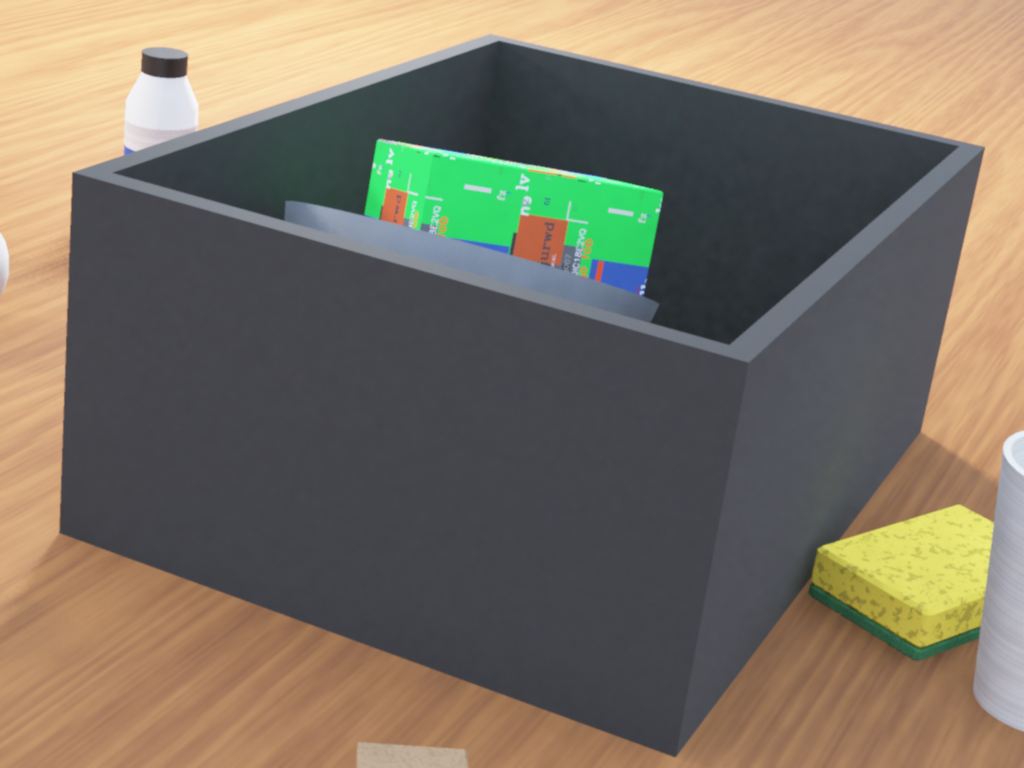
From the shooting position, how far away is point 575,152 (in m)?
1.123

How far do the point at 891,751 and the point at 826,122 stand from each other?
403 mm

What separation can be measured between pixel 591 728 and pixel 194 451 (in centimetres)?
20.5

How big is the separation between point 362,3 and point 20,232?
32.70 inches

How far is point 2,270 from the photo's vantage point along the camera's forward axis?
3.414ft

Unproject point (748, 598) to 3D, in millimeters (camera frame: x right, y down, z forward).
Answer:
(99, 90, 797)

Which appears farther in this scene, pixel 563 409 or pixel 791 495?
pixel 791 495

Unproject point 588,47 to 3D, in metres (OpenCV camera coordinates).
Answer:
(0.077, -0.338, 1.915)

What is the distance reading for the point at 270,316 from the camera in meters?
0.774

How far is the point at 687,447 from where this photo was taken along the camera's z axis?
71.0 centimetres

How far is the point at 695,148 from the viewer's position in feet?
3.575

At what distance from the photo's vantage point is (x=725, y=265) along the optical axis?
43.45 inches

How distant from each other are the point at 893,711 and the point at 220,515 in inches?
11.74

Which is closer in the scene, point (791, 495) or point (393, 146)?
point (791, 495)

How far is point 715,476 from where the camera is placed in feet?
2.326

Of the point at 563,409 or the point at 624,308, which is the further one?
the point at 624,308

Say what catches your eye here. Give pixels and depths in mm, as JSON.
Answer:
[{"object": "sponge", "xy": [911, 580], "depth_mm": 864}]

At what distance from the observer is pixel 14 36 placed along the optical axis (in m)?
1.671
